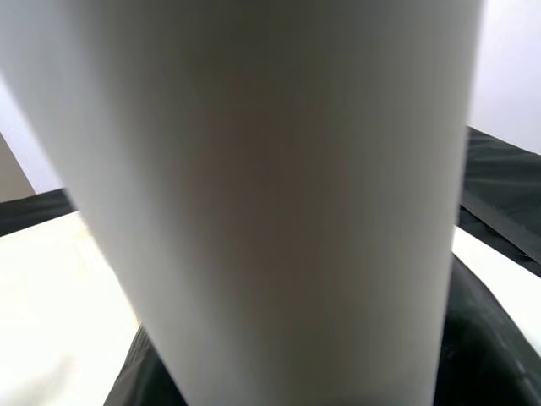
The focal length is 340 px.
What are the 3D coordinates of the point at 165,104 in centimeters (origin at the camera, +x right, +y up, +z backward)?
(-1.3, 1.2, -4.2)

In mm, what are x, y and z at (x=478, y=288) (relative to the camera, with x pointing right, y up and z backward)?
(40, -17, -65)

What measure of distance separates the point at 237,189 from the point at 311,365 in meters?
0.036

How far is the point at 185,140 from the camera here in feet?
0.143

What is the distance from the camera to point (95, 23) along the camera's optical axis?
0.129ft

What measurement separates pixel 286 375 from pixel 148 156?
4.5 cm

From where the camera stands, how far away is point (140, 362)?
0.199 ft

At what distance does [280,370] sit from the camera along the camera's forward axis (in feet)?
0.198

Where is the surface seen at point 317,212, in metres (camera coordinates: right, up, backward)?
(0.006, -0.002, -0.047)

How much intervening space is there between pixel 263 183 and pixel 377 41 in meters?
0.022

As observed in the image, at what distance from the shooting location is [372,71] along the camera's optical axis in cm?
4.1

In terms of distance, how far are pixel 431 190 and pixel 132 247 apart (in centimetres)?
4.6

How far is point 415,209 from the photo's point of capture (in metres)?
0.051

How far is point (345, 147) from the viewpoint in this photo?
44 millimetres

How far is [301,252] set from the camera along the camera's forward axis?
4.9 centimetres

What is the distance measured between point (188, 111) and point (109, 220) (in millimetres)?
23

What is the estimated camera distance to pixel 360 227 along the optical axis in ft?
0.160
